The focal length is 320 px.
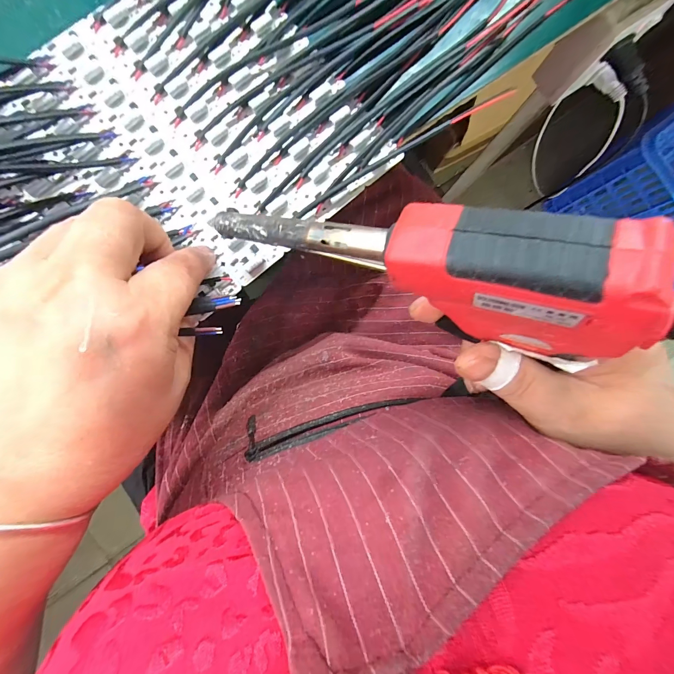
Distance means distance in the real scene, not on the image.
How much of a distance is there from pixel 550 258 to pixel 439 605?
0.114m

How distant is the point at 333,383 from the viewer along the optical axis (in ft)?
0.851

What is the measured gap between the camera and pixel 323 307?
1.033ft

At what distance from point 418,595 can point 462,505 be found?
0.035m

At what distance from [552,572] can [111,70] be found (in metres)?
0.347

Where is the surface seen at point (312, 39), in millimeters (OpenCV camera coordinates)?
(-17, -199, 214)

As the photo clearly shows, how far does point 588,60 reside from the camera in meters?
0.320

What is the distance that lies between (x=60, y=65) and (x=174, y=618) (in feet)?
1.025

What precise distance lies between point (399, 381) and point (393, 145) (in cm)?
16.7

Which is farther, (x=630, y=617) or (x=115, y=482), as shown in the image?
(x=115, y=482)

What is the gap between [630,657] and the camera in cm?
9.0

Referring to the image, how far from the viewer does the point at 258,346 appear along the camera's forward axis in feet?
1.014

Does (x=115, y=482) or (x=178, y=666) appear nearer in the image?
(x=178, y=666)

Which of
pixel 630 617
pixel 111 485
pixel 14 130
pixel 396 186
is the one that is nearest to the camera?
pixel 630 617

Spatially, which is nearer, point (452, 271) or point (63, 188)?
point (452, 271)

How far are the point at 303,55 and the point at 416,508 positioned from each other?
0.906 ft

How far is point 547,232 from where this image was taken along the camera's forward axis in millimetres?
97

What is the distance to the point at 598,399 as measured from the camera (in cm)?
14.1

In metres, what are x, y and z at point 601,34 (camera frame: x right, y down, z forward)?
(0.249, -0.286, 0.301)

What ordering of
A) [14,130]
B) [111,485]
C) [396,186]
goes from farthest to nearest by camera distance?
[396,186] > [14,130] > [111,485]

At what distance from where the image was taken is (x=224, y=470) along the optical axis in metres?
0.219

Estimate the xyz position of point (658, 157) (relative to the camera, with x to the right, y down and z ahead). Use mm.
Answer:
(749, -418, 744)

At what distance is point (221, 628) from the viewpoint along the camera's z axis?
11.3 cm
